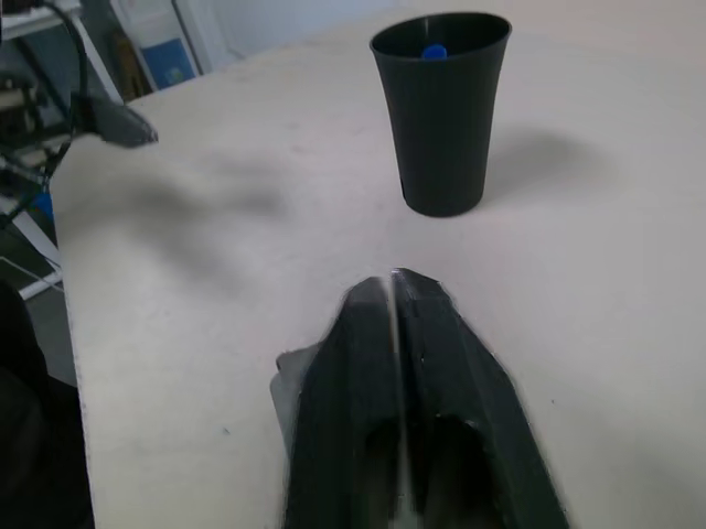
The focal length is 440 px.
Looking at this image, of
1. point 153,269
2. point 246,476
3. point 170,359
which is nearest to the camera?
point 246,476

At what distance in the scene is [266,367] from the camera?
0.238 m

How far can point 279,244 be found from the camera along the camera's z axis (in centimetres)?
30.8

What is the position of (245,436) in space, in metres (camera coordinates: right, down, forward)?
(-0.048, 0.082, 0.212)

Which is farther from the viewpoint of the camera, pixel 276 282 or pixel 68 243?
pixel 68 243

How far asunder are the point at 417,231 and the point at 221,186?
0.188 meters

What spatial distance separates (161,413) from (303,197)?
0.600 feet

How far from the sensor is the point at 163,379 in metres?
0.249

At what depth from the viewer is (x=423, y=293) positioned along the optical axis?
0.080 meters

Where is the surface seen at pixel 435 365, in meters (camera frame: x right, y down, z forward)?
(0.013, 0.015, 0.065)

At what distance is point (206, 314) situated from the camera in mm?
276

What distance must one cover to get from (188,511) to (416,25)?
0.282 meters

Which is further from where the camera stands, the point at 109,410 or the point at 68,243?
the point at 68,243

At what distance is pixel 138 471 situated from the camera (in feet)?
0.698

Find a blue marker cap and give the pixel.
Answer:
(432, 51)

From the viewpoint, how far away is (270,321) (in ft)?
0.855

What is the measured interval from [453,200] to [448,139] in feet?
0.134

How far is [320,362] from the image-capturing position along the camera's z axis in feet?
0.235
